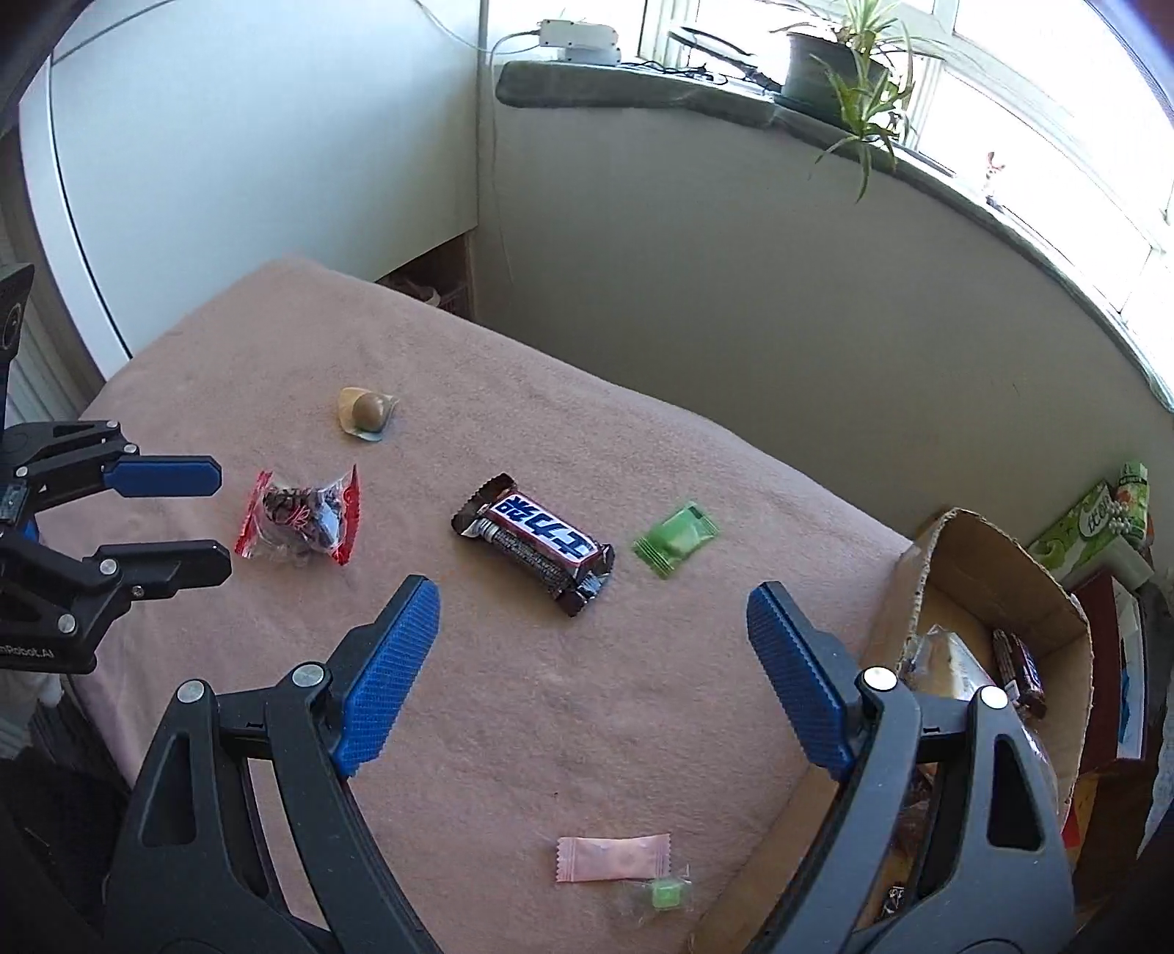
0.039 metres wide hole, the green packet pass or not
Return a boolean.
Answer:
True
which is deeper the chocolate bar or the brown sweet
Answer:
When the chocolate bar and the brown sweet are compared by camera distance, the farther is the brown sweet.
